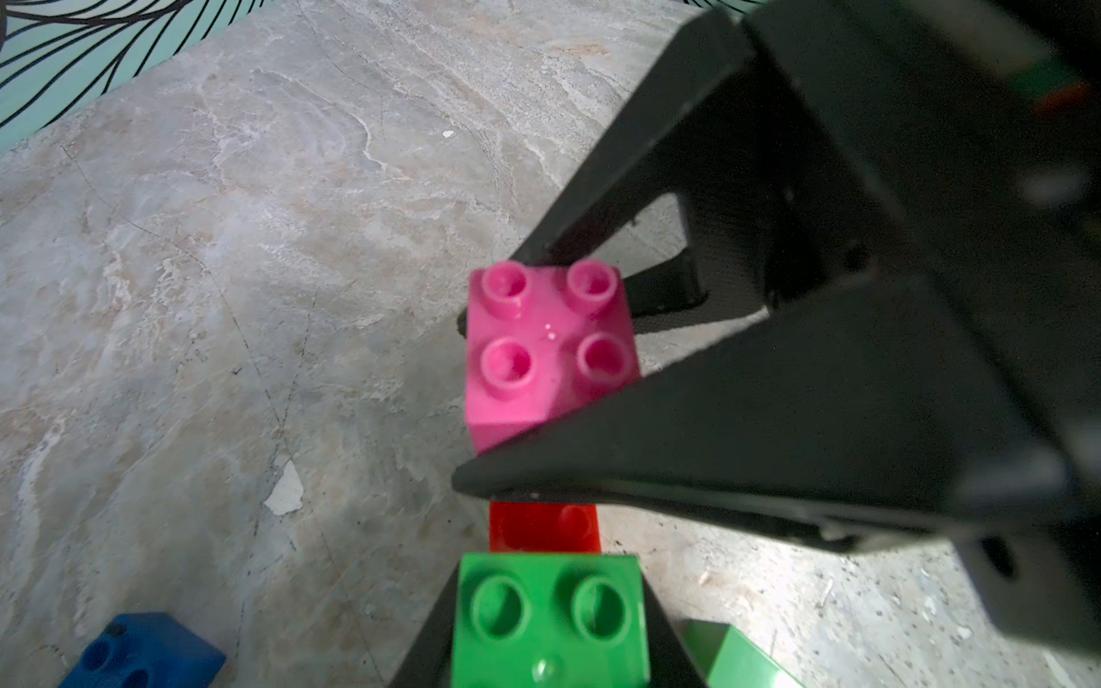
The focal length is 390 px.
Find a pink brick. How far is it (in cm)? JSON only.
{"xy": [552, 354], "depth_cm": 6.8}
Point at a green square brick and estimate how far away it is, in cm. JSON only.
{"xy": [548, 614], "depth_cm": 6.3}
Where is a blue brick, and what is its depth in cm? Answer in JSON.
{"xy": [147, 653], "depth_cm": 12.1}
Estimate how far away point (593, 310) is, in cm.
7.0
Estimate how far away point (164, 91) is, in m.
0.299
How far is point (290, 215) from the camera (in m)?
0.242
